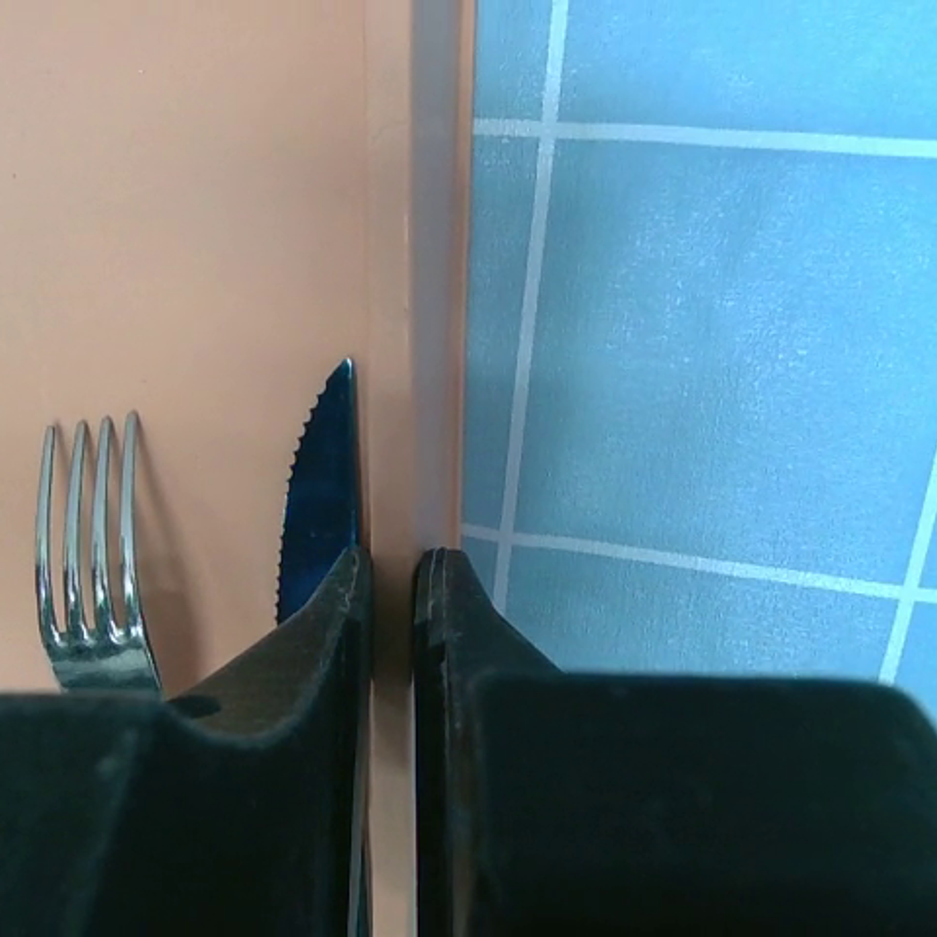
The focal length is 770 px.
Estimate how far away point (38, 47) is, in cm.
15.0
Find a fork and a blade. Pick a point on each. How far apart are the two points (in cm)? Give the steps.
Fork: at (106, 654), depth ≈ 16.3 cm
Blade: at (323, 488), depth ≈ 15.4 cm
Gap in the image plane ≈ 6.0 cm
Depth gap = 16.3 - 15.4 = 0.9 cm
Distance = √(gap in the image plane² + depth gap²) = √(6.0² + 0.9²) = 6.1 cm
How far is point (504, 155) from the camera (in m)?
0.15
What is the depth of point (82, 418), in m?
0.17
